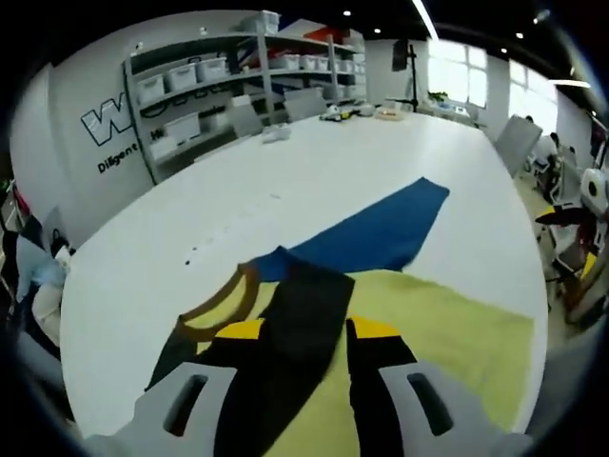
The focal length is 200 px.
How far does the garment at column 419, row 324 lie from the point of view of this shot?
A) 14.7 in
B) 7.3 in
B)
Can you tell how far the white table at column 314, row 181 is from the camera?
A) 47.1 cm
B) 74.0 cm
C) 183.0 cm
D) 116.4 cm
A)
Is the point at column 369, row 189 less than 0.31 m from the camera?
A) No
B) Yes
A)
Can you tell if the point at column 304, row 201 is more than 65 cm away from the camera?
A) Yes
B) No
B)
